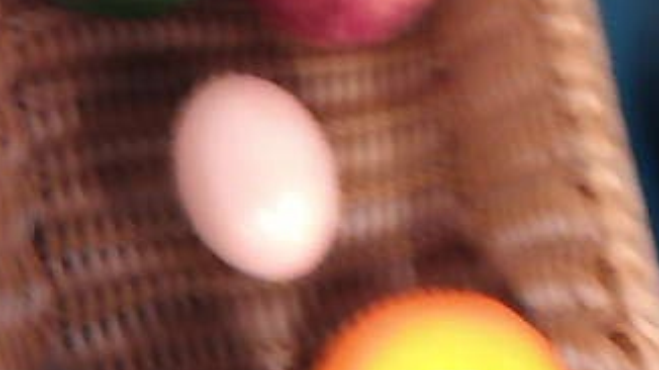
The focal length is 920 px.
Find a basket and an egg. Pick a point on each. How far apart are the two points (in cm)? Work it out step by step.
Basket: at (33, 284), depth ≈ 26.4 cm
Egg: at (253, 152), depth ≈ 24.9 cm
Difference across the image ≈ 7.5 cm
Depth difference = 26.4 − 24.9 = 1.5 cm
Total distance = √(difference across the image² + depth difference²) = √(7.5² + 1.5²) = 7.6 cm
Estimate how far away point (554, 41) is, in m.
0.263
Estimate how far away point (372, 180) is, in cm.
29.9
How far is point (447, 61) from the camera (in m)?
0.302
